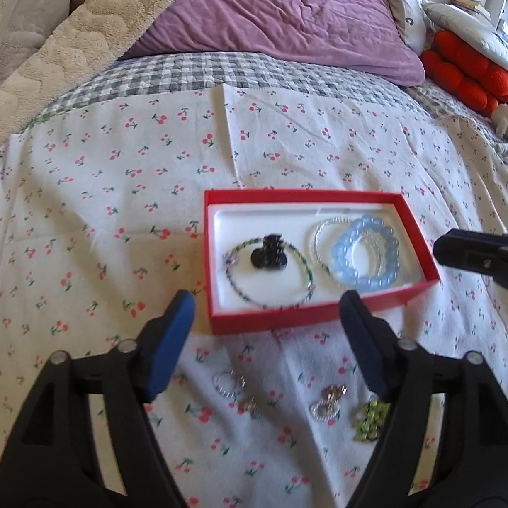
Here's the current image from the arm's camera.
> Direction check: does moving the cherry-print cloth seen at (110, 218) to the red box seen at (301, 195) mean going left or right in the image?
Right
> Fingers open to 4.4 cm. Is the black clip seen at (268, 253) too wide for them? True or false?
False
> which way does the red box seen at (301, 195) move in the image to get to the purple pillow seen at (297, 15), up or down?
Up
